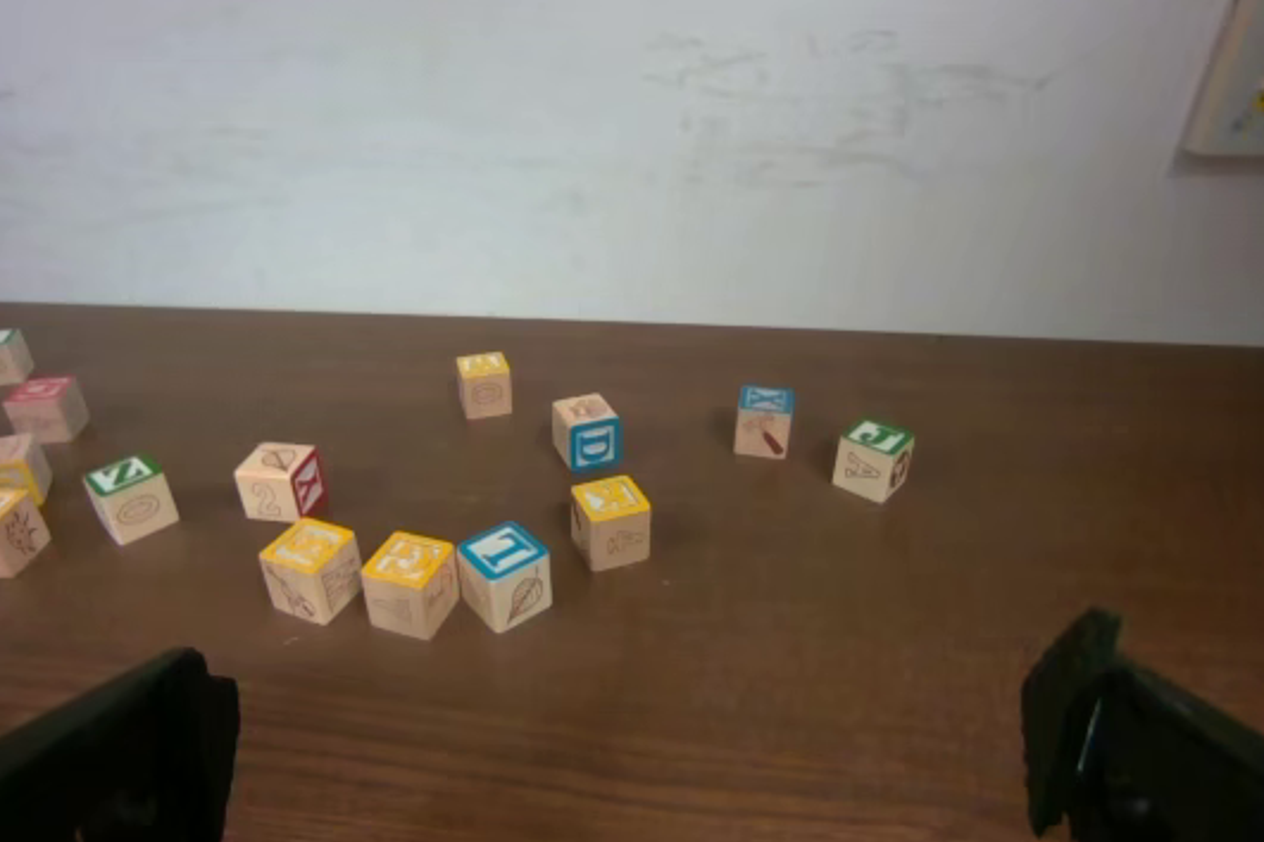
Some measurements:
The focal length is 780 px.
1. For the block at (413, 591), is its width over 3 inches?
No
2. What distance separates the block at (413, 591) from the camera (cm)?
31.9 centimetres
